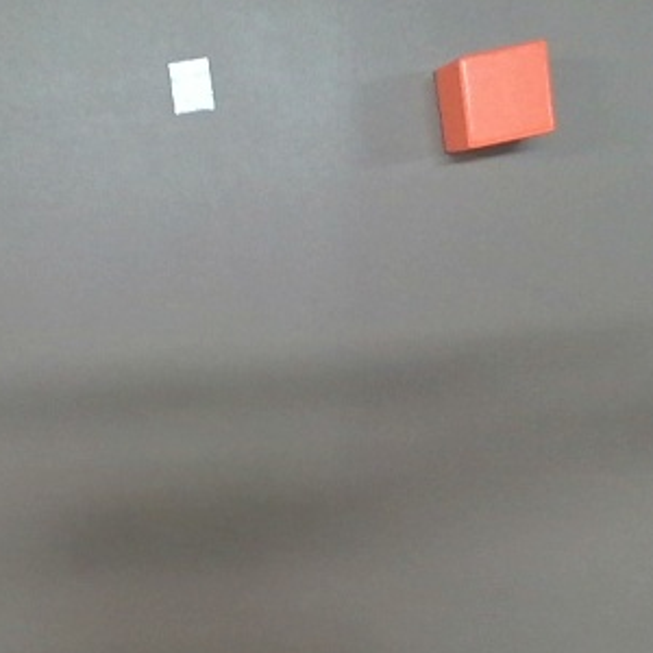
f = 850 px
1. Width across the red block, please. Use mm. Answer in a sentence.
My estimate is 59 mm.
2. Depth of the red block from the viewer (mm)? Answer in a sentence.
The depth is 464 mm.
